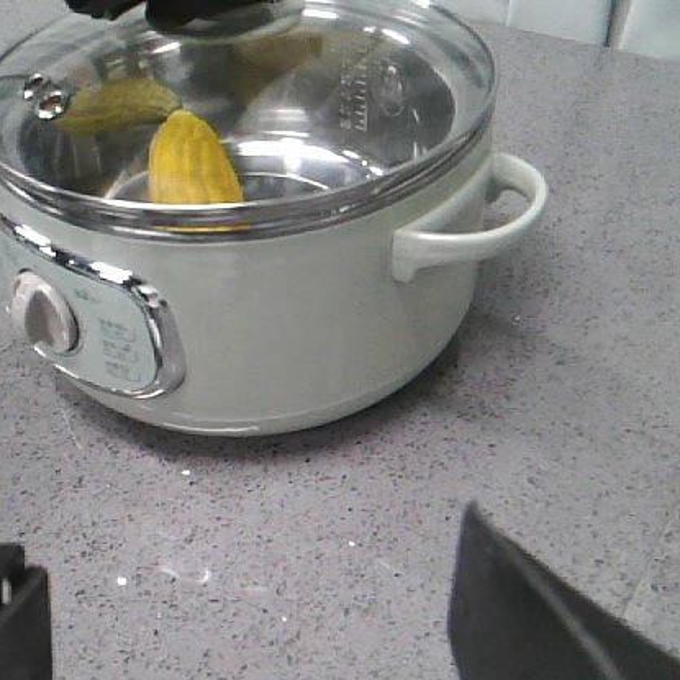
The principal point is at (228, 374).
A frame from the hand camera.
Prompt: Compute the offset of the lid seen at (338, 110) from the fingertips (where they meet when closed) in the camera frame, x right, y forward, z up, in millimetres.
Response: (59, 345, 182)

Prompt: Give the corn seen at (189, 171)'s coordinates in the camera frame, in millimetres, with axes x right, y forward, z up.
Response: (-20, 409, 103)

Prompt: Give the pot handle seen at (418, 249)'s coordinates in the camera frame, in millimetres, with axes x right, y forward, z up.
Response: (73, 313, 48)

